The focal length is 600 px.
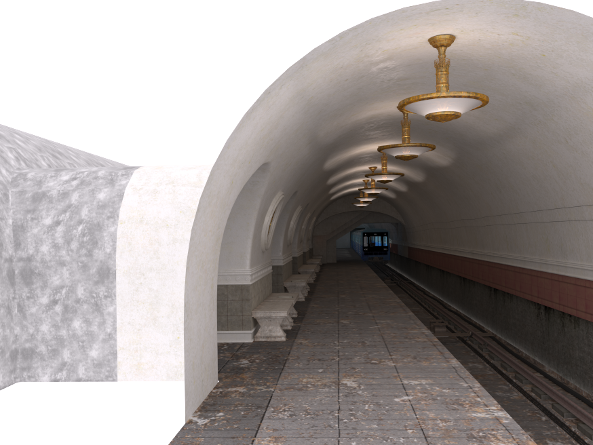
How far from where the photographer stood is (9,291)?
7474mm

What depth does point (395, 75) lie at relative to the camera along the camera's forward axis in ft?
27.3

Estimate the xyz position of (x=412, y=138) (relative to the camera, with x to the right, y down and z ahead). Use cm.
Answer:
(267, -195, 1385)

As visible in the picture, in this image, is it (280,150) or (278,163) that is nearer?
(280,150)

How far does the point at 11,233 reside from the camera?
770 centimetres

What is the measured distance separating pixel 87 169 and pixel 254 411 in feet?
14.6

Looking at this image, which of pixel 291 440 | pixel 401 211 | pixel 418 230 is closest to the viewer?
pixel 291 440

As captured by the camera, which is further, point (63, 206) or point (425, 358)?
point (425, 358)

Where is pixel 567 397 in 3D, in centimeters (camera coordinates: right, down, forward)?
(457, 294, 1006)

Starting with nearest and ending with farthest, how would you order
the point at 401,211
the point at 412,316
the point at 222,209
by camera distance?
the point at 222,209
the point at 412,316
the point at 401,211

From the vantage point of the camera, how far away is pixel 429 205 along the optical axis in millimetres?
23269

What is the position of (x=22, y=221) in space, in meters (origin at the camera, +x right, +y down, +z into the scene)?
(-3.53, -0.01, 7.78)

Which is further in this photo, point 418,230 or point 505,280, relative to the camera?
point 418,230

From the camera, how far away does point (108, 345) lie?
755cm

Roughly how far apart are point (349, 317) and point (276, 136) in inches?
240

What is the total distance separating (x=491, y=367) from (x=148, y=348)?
8178 mm

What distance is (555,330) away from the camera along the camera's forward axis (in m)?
11.6

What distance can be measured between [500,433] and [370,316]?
764cm

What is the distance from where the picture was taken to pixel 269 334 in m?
10.2

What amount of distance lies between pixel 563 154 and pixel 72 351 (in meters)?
7.58

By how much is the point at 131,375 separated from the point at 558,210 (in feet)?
25.3

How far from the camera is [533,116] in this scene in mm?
8877

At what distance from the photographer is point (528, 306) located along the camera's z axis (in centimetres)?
1325
